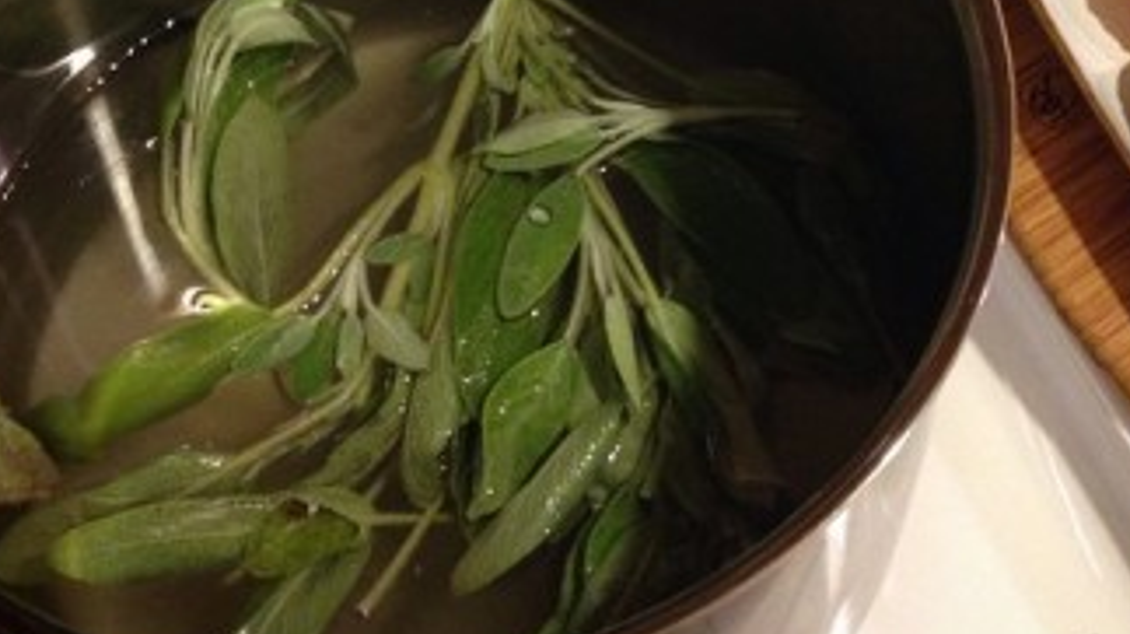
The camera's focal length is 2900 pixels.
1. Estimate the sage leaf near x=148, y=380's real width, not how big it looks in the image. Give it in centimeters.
1.9 cm
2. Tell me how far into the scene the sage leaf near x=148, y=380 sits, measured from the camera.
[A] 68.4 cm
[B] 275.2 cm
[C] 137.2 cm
[A] 68.4 cm
